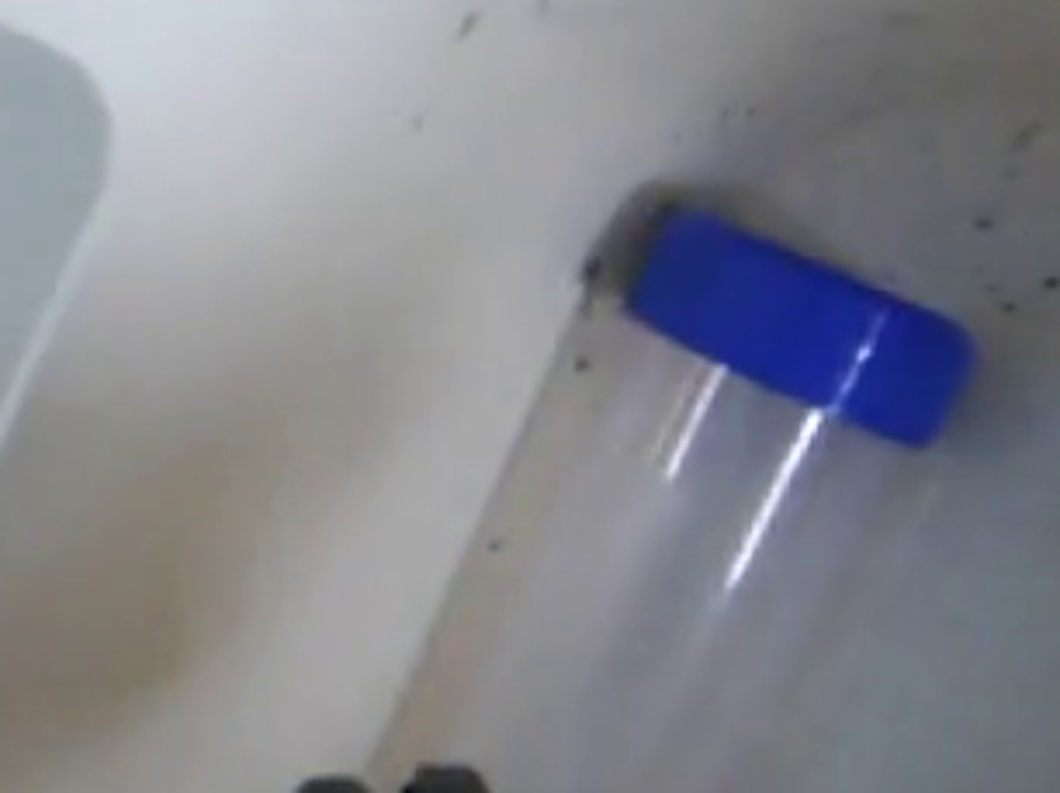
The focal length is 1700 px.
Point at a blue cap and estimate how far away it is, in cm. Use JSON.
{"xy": [815, 334], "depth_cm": 16.8}
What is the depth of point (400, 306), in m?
0.163
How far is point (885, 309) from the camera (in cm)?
16.8
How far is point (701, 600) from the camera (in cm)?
19.2
